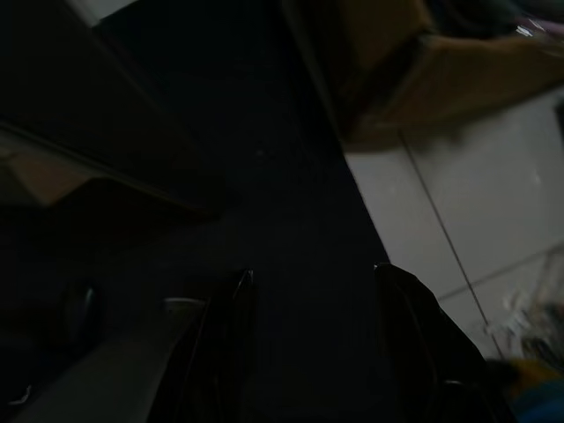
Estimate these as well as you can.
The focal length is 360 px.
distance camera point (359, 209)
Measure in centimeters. The camera is 68.8 cm from point (359, 209).
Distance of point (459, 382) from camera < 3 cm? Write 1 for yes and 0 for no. 0
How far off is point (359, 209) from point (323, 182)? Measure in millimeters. The distance is about 85 mm.
